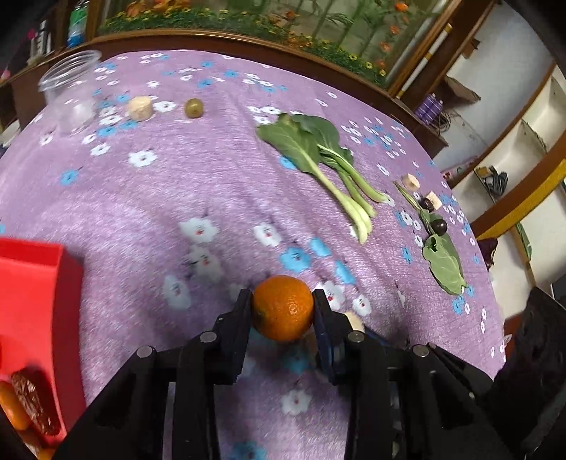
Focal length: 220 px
Between the purple flowered table near (176, 197) and the surface at (230, 164), the more distant from the lens is the surface at (230, 164).
Weighing the surface at (142, 134) against the surface at (441, 178) for camera distance, the nearer is the surface at (142, 134).
The z-distance from the camera to the surface at (210, 245) is 0.142 m.
